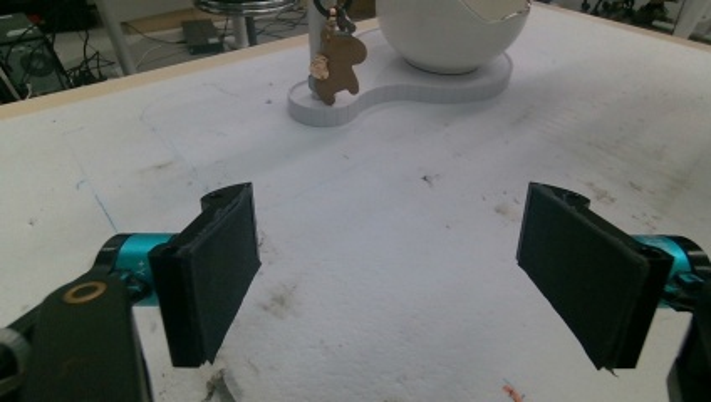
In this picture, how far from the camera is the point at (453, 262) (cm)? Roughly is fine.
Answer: roughly 20 cm
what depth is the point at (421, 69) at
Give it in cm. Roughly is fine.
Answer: roughly 34 cm
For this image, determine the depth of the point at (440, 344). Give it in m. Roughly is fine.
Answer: roughly 0.16 m
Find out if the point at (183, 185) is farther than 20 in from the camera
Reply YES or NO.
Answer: NO
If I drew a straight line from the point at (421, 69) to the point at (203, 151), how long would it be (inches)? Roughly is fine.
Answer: roughly 8 in
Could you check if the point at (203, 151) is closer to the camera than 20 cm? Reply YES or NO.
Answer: NO
